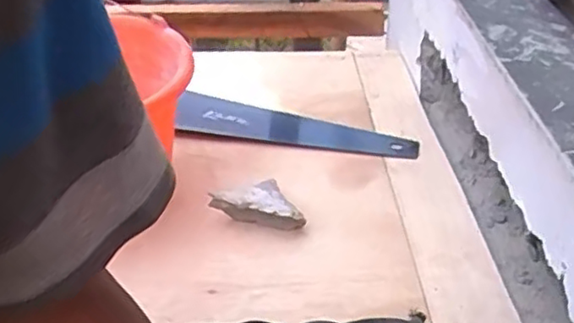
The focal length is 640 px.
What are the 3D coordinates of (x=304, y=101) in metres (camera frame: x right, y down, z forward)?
(0.026, -0.086, 0.932)

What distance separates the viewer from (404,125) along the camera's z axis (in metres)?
0.85

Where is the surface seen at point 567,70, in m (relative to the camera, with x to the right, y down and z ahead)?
(0.266, -0.087, 0.584)

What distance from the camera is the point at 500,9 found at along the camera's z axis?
0.71 metres

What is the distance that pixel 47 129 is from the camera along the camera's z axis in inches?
10.79

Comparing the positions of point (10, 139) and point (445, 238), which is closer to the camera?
point (10, 139)

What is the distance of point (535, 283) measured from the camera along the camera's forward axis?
0.63 metres

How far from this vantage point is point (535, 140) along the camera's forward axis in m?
0.52

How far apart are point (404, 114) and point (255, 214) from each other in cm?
29.8

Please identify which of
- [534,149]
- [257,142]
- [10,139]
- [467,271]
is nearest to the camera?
[10,139]

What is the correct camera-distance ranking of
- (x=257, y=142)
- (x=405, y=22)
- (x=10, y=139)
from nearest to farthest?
(x=10, y=139)
(x=257, y=142)
(x=405, y=22)

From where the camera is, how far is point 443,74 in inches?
34.42

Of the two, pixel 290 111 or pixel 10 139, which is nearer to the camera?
pixel 10 139

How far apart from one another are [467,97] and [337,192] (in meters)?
0.18

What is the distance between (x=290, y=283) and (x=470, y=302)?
0.575ft

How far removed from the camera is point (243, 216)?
70.0 centimetres

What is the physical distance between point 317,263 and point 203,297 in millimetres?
117

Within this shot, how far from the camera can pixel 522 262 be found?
65.4cm

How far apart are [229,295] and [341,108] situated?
364 mm

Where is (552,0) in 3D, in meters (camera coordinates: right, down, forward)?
(0.303, -0.184, 0.704)

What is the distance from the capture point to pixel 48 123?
273 mm

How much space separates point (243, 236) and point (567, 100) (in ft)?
1.17

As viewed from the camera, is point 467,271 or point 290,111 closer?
point 467,271
